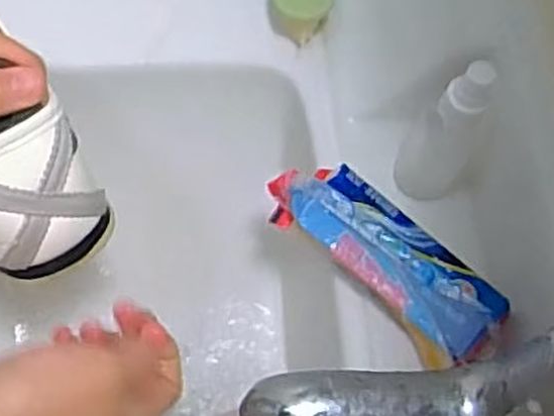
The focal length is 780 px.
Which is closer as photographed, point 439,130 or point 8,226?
point 8,226

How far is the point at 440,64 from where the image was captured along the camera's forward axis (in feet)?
1.560

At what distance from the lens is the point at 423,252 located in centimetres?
42.3

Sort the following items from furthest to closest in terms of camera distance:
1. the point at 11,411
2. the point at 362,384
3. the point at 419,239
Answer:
the point at 419,239 > the point at 362,384 > the point at 11,411

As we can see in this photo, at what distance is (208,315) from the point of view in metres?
0.555

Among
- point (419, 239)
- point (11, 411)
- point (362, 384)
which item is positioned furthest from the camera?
point (419, 239)

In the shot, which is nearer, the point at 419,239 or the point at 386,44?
the point at 419,239

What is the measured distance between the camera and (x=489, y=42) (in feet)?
1.509

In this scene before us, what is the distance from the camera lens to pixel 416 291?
0.415 metres

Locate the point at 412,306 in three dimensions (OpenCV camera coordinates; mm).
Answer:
(71, 52, 414)

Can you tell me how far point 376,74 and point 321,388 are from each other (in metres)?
0.247

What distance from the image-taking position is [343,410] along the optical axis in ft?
1.007

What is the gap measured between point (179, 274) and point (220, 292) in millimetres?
32

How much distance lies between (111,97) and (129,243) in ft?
0.338

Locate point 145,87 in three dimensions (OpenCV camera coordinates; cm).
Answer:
(-8.5, -7.8, 50.6)

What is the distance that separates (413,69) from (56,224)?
0.821ft

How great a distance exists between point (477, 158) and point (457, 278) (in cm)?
8.4

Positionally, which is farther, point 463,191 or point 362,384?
point 463,191

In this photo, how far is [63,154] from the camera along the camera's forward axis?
33.0 cm

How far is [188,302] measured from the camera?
1.814 feet

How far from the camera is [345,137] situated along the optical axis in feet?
1.610

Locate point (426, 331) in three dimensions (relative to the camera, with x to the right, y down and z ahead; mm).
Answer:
(79, 65, 413)

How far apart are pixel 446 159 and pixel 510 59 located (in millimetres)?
68
